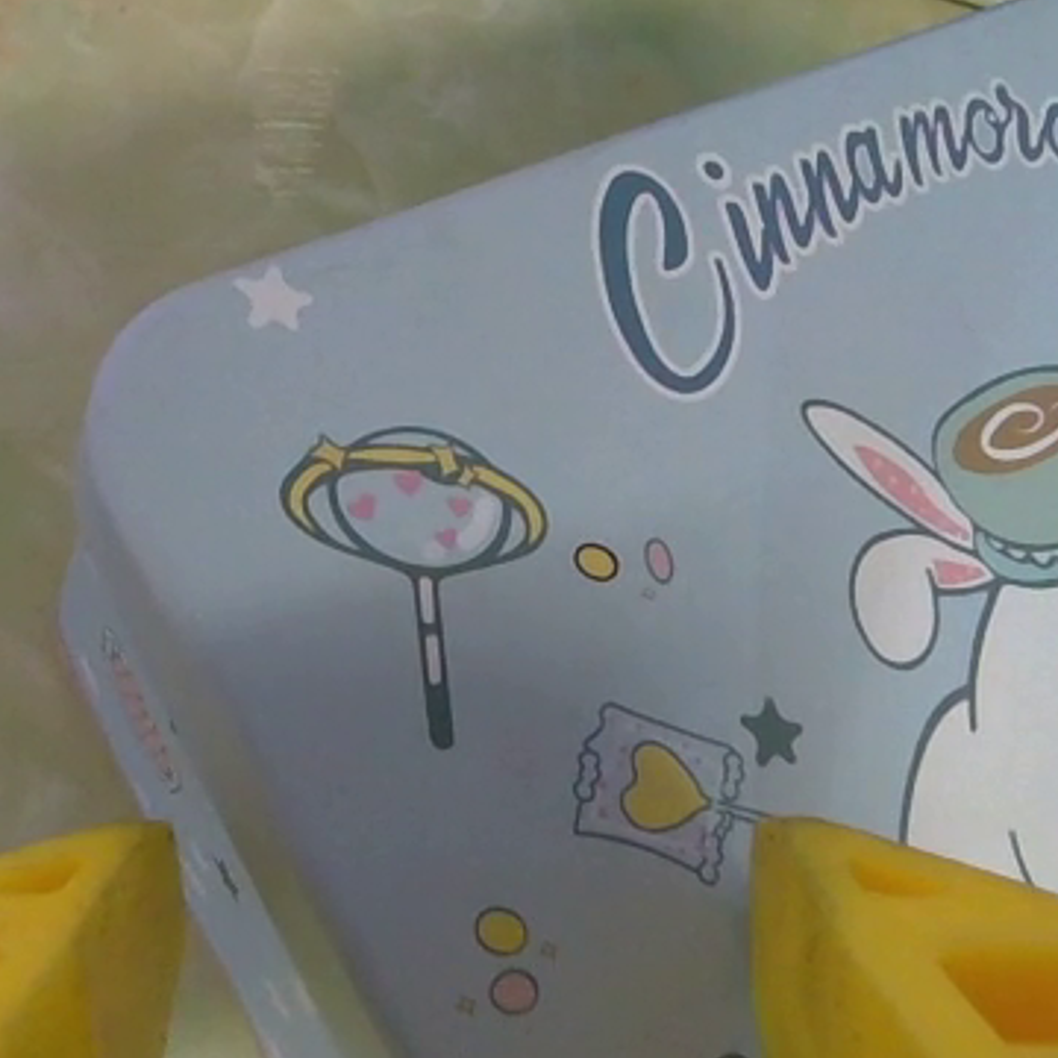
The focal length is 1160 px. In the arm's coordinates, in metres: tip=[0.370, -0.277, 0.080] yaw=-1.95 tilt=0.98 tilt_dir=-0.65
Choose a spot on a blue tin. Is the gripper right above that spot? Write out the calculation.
Blue tin: pixel (680, 592)
Spot straight below the gripper: (456, 806)
Offset right in the picture ≈ 0.016 m
Offset up in the picture ≈ 0.018 m
Picture right, in the arm's axes = (cos(yaw), sin(yaw)) = (cos(-1.95), sin(-1.95)) = (-0.370, -0.929)
Picture up, in the arm's axes = (-sin(yaw), cos(yaw)) = (0.929, -0.370)
Move = offset right × picture right + offset up × picture up = 0.016 × (-0.370, -0.929) + 0.018 × (0.929, -0.370) = (0.011, -0.022) m
Goal = tip + move = (0.370, -0.277) + (0.011, -0.022) = (0.381, -0.299) m
Distance to move = √(0.011² + (-0.022)²) = 0.025 m
Lined up (within 0.02 m)? 0.025 ≥ 0.02, so no
